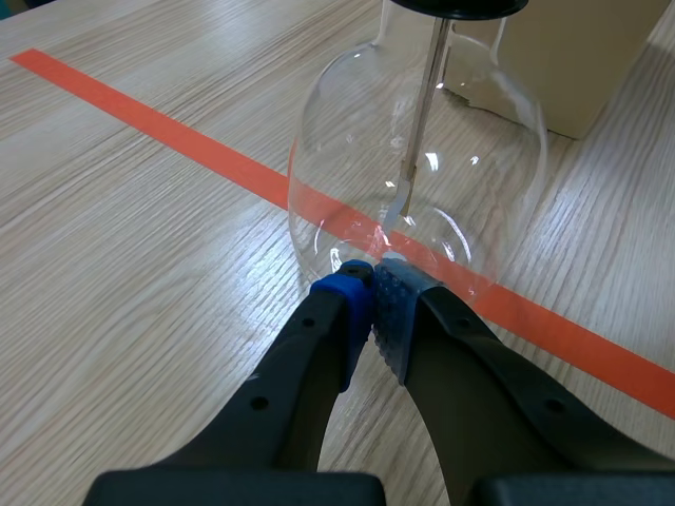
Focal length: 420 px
Query: What distance separates the point at (459,158) from the camera?
A: 9.5 inches B: 6.6 inches
Result: A
Query: What depth does the camera see the point at (539,140) at?
A: 17.2 inches B: 10.0 inches C: 29.8 inches D: 5.8 inches
Result: B
Query: Checking: how far is the point at (92,211) from my camera right now?
A: 63.7 inches B: 16.3 inches C: 8.3 inches D: 32.3 inches
Result: C
Query: Need the closer of the point at (235,366) and the point at (586,180) to the camera.
A: the point at (235,366) B: the point at (586,180)
Result: A
